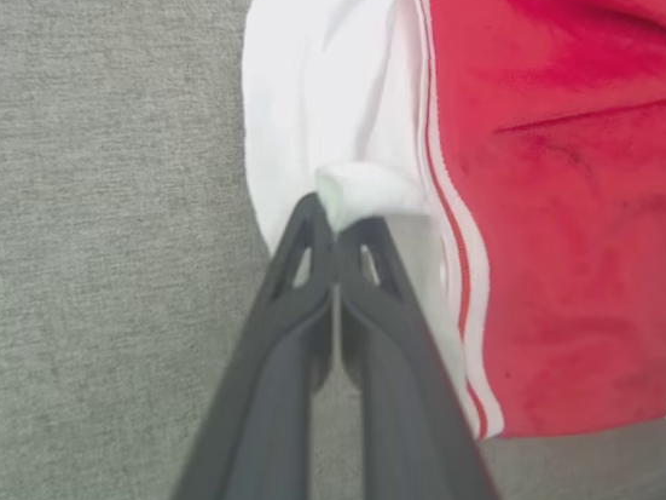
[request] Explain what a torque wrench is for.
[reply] A torque wrench tightens a nut or bolt to a chosen amount of turning force.
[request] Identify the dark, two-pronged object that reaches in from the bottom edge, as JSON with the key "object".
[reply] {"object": "gripper"}
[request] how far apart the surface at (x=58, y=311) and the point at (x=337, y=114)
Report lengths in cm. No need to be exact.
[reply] 10 cm
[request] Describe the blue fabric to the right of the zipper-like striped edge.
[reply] The fabric on the right is red, not blue, and it looks smooth with a few creases.
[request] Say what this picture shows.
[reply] A dark two-fingered gripper is holding a bit of white fabric, next to red fabric with a striped edge, on a grey textile surface.
